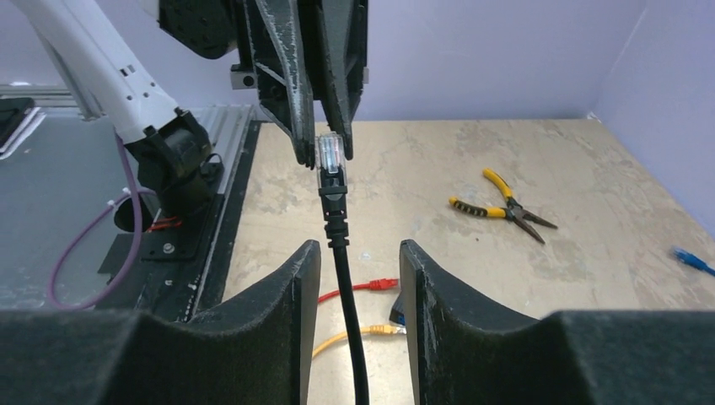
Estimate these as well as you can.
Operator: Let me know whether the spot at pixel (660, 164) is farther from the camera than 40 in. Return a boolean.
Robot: False
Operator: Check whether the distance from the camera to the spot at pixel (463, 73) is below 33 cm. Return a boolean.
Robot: False
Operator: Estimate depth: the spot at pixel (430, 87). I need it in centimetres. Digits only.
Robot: 74.5
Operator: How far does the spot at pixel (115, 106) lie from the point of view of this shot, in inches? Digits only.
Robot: 15.9
